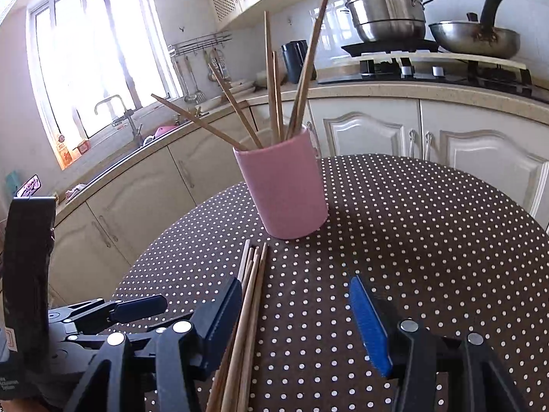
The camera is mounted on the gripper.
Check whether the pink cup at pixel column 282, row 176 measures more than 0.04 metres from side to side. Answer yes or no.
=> yes
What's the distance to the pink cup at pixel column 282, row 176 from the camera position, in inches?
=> 8.8 inches, roughly.
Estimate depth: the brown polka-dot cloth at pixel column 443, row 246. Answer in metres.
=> 0.200 metres from the camera.
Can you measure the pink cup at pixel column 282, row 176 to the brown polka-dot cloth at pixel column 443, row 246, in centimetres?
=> ~17.2 centimetres
